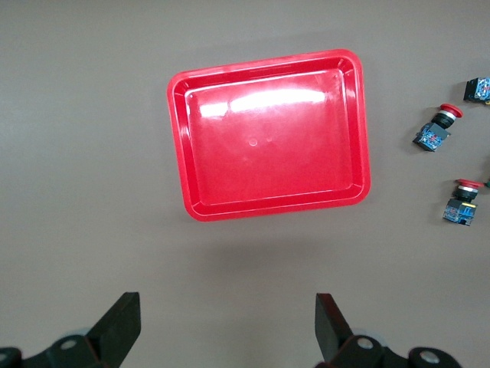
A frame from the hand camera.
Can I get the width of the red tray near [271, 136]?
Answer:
Around 33 centimeters, I'd say.
